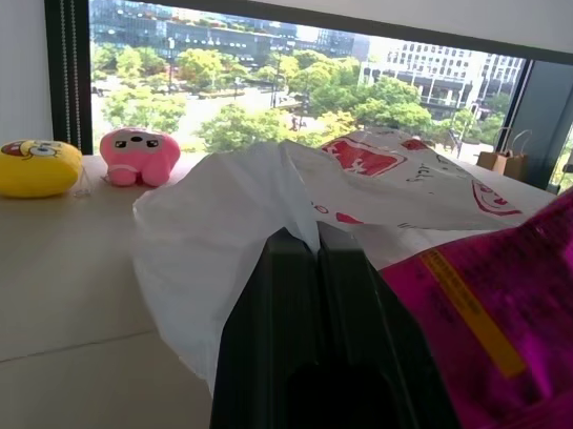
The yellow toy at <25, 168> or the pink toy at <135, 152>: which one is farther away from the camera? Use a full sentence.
Comparing the pink toy at <135, 152> and the yellow toy at <25, 168>, the more distant object is the pink toy.
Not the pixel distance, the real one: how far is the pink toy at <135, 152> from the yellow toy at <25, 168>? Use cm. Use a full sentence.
The actual distance between the pink toy at <135, 152> and the yellow toy at <25, 168> is close to 12.6 centimetres.
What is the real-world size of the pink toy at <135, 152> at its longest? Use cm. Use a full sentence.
Taking its longest dimension, the pink toy at <135, 152> measures about 9.4 centimetres.
